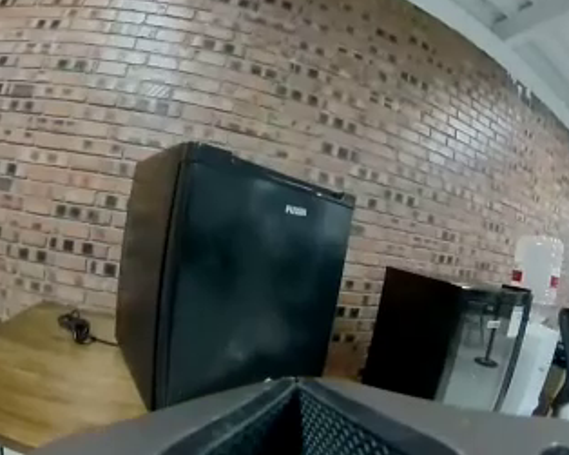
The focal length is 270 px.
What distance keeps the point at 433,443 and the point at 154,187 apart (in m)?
0.524

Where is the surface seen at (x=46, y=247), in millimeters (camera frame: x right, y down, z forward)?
(-884, 68, 833)

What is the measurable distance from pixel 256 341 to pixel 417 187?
1107mm

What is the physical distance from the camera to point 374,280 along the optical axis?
119.2 centimetres

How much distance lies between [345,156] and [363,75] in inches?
16.07

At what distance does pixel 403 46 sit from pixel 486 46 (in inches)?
31.75

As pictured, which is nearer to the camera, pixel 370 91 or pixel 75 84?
pixel 75 84

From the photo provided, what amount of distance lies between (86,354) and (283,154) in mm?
920

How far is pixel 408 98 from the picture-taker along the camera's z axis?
47.46 inches

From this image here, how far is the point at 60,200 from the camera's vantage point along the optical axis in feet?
2.766

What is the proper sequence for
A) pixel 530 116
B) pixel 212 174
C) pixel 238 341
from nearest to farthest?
pixel 212 174 < pixel 238 341 < pixel 530 116

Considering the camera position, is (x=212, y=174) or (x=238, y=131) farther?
(x=238, y=131)

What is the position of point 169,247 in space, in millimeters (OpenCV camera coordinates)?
(-168, 29, 384)

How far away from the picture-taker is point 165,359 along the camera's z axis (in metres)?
0.378

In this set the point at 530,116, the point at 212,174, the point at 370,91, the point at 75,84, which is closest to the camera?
the point at 212,174

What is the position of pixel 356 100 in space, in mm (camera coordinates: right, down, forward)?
(313, -564, 1130)

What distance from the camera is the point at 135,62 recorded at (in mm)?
886

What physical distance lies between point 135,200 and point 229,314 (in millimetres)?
363

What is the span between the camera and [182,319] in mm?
386

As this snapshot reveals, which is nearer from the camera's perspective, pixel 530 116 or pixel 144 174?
pixel 144 174

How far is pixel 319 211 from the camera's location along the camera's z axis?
555mm

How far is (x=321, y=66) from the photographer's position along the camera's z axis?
1081 mm

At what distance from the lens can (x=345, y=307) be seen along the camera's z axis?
45.62 inches
